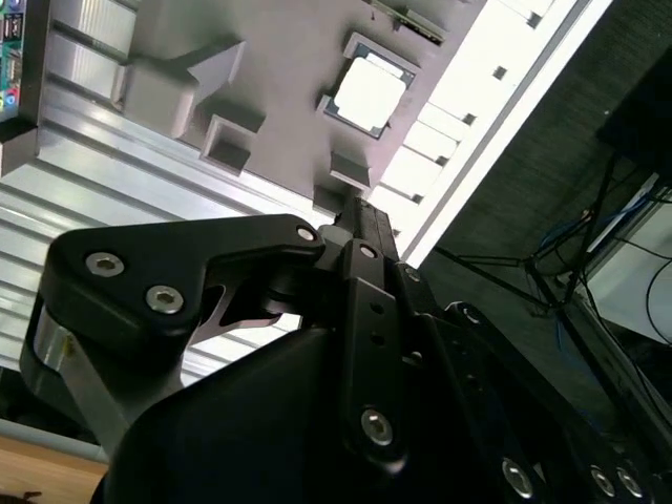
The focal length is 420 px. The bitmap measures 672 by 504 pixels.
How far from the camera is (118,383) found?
0.07m

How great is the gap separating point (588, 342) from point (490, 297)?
51.2 centimetres

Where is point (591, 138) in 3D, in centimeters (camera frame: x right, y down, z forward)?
(72.9, -31.4, 116.8)

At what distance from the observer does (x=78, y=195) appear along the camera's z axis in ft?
1.24

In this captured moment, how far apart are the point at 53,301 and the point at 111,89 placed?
0.28 m

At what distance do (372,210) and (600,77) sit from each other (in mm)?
1221

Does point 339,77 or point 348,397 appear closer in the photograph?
point 348,397

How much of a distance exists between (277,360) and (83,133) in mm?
355

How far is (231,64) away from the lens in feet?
0.97

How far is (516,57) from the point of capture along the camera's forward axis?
1.016 ft

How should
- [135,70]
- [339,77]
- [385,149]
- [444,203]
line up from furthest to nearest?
[444,203] > [385,149] > [339,77] > [135,70]

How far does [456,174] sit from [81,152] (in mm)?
324

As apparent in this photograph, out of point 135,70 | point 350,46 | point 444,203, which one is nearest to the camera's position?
point 135,70

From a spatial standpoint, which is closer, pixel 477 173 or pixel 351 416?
pixel 351 416

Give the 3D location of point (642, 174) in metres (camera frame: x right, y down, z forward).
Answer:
(0.897, -0.216, 1.200)

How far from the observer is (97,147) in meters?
0.35

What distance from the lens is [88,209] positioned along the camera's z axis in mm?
384

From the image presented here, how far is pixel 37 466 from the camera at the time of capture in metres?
0.81

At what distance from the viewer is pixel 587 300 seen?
3.518ft

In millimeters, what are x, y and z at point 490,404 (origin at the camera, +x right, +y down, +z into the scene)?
(31, 31, 82)

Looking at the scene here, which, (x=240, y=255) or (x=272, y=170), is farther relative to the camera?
(x=272, y=170)

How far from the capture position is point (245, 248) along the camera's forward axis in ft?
0.33

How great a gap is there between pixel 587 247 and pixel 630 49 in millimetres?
510
